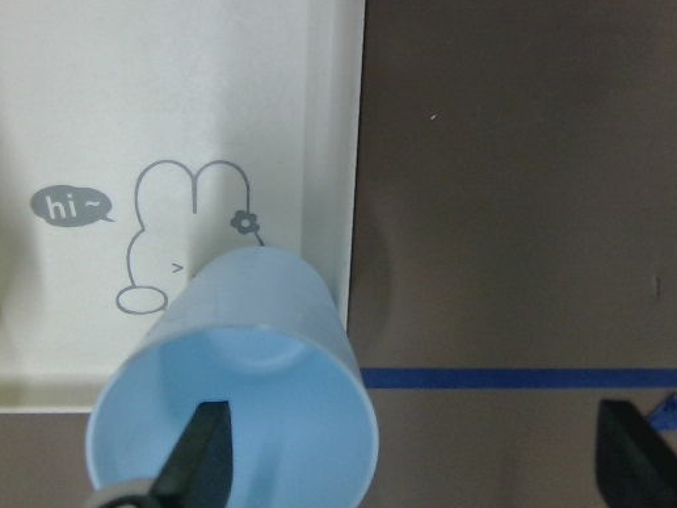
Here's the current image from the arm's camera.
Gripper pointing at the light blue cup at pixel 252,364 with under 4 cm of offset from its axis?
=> No.
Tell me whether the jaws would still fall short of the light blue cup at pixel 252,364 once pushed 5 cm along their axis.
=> Yes.
